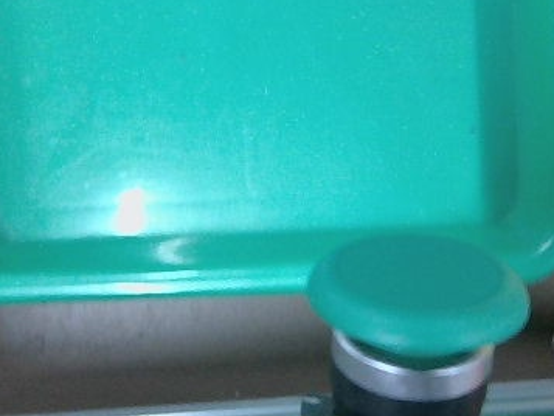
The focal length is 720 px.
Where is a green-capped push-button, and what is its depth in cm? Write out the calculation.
Pixel: (425, 298)
Opposite edges: (311, 301), (528, 301)
Size in pixels = 528 - 311 = 217 px
Actual size: about 3.6 cm
Depth = focal length * actual size / size in pixels = 720 * 3.6 / 217 = 11.9 cm
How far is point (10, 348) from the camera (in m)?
0.291
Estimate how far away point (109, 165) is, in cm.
27.8
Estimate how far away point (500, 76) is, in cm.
26.4
